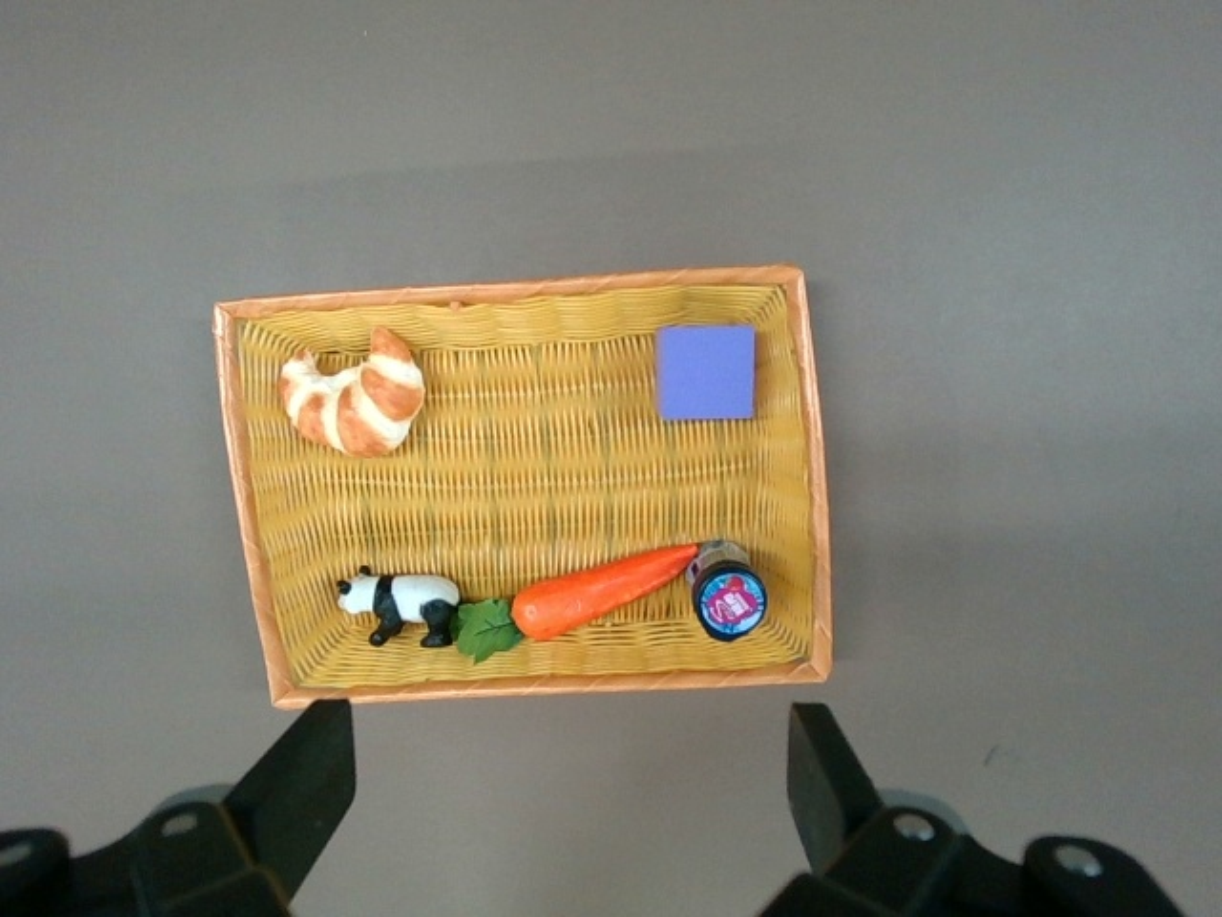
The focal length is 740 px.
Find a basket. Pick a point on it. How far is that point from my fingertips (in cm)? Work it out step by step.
Where the fingertips would meet: pixel (570, 746), depth: about 16.4 cm
Basket: pixel (541, 467), depth: about 55.5 cm
Ahead = object depth - fingertip depth = 55.5 - 16.4 = 39.1 cm
Right of the fingertips: about -4.6 cm
Down from the fingertips: about -6.2 cm
Total distance = sqrt(ahead^2 + right^2 + down^2) = sqrt(39.1^2 + (-4.6)^2 + (-6.2)^2) = 39.9 cm
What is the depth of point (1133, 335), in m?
0.545
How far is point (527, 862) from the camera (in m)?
0.596
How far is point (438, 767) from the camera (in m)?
0.588
